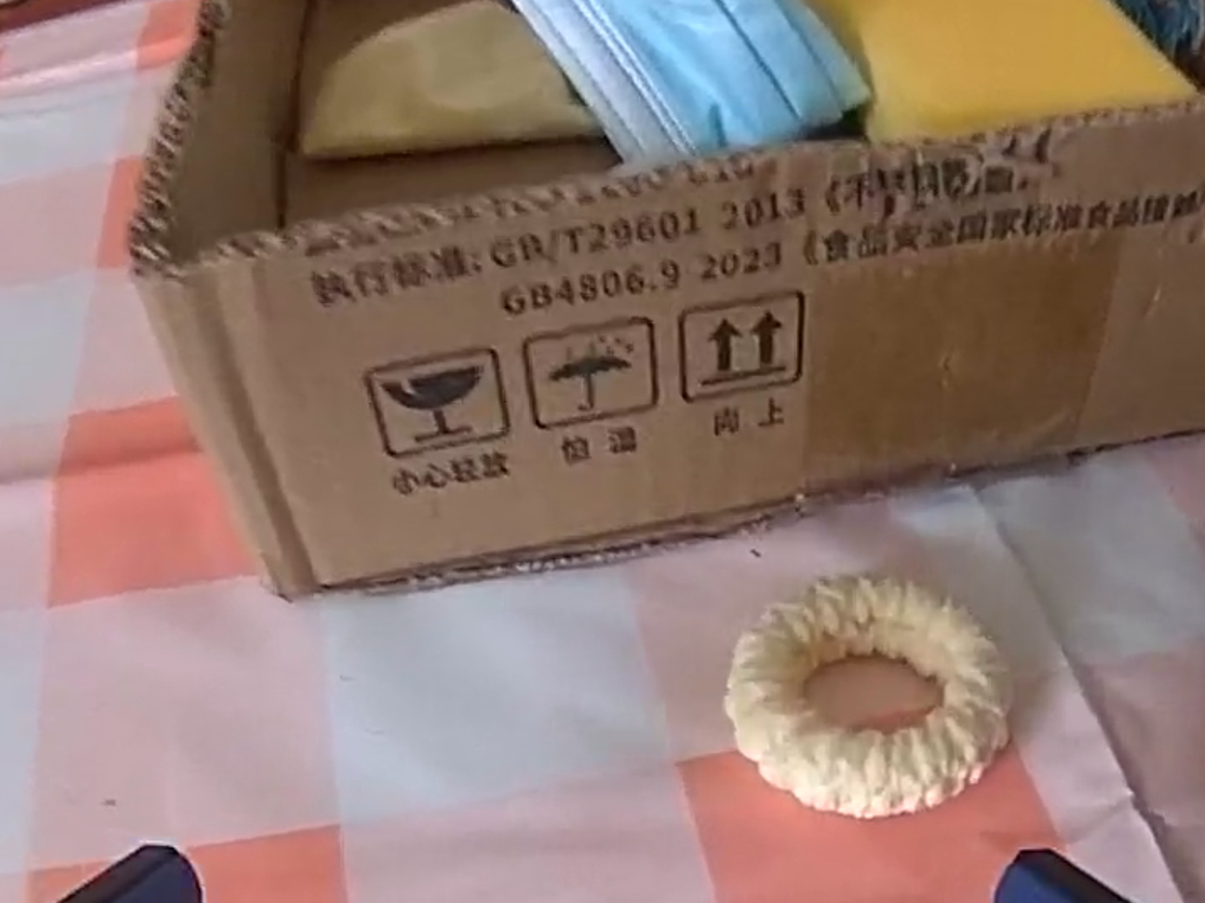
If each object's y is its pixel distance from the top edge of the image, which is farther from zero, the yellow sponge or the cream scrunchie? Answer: The cream scrunchie
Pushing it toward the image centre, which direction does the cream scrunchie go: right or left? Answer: Left
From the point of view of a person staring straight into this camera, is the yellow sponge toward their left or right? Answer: Left
